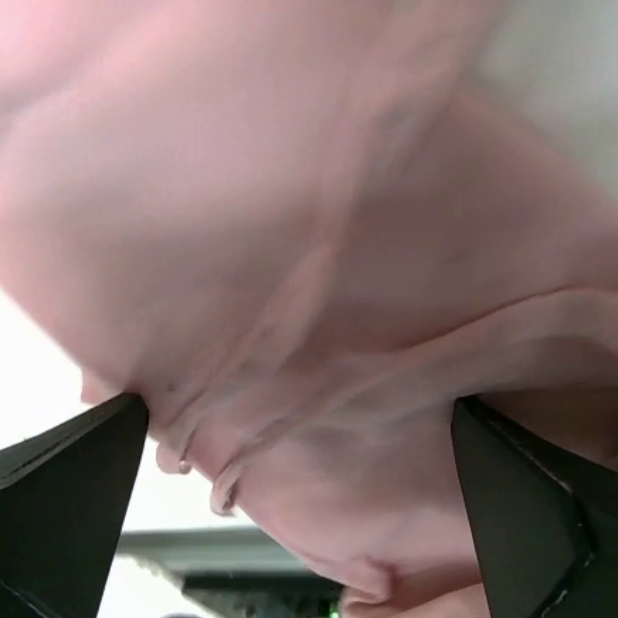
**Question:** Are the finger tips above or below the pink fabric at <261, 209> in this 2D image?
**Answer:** Below.

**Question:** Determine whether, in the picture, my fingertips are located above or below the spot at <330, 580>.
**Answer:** Above.

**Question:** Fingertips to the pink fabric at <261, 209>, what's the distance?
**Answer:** 5.8cm.

